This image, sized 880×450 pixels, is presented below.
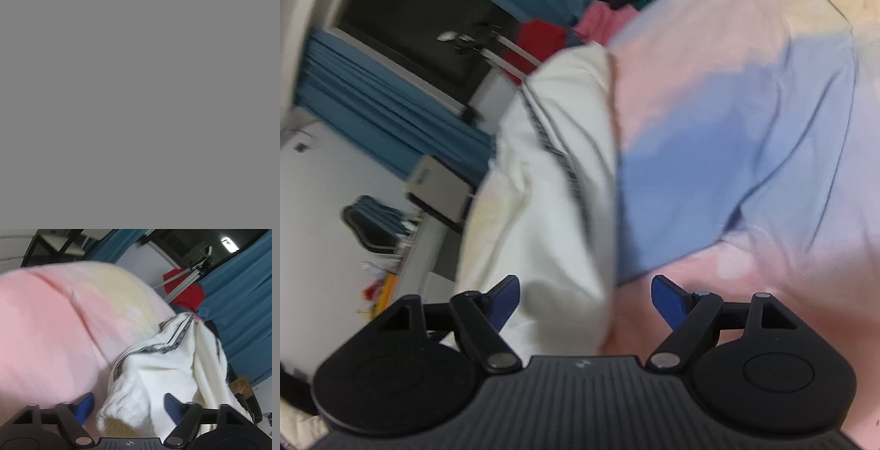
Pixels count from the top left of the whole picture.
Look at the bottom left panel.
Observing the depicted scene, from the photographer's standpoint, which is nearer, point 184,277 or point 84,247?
point 184,277

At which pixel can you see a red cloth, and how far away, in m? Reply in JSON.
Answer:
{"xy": [186, 294], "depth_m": 1.309}

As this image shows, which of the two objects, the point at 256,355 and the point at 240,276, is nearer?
the point at 240,276

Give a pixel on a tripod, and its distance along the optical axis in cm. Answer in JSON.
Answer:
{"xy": [190, 277], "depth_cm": 106.4}

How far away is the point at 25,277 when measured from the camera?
7.66 inches

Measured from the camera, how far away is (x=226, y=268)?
133.1 cm

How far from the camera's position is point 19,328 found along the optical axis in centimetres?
14.2

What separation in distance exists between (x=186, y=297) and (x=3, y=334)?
54.46 inches

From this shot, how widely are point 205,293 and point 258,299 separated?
0.70m

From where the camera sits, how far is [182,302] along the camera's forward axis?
4.438 ft

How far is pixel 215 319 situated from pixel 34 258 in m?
2.21

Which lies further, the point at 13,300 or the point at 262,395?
the point at 262,395

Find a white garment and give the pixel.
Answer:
(161,371)

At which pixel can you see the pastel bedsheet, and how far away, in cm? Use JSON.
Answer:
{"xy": [24, 338], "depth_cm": 14.0}

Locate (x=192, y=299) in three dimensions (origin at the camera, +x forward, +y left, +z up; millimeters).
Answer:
(1308, -497, 367)

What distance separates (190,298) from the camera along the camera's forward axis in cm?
131.2

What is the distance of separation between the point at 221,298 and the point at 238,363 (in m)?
0.87

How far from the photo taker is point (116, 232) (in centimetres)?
143.8

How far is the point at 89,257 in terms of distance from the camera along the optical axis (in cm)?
160.6

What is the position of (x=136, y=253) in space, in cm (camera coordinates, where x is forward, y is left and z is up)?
(160.8, -1.8, 99.8)

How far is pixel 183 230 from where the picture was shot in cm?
144.9
